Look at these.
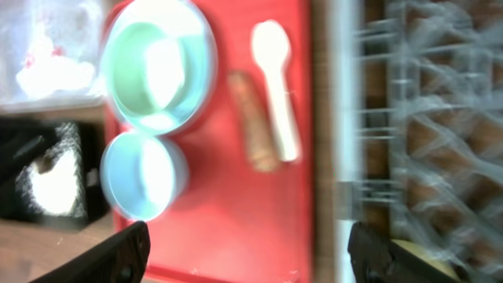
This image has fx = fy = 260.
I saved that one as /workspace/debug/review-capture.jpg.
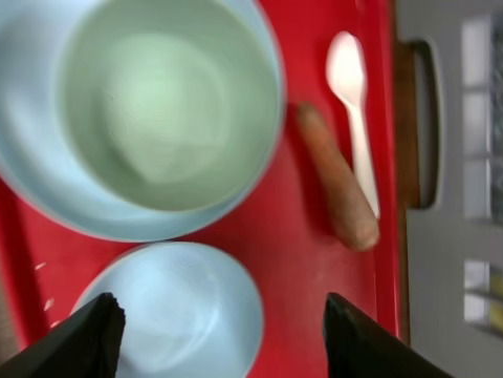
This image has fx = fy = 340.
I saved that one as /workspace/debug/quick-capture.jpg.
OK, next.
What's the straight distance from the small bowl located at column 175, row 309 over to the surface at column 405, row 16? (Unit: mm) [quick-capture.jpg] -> 304
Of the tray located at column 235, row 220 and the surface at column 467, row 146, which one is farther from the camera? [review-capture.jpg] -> tray located at column 235, row 220
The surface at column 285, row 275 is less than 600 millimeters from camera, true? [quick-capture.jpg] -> Yes.
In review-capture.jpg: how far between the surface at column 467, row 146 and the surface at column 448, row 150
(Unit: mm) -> 15
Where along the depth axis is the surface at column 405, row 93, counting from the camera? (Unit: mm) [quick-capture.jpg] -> 318
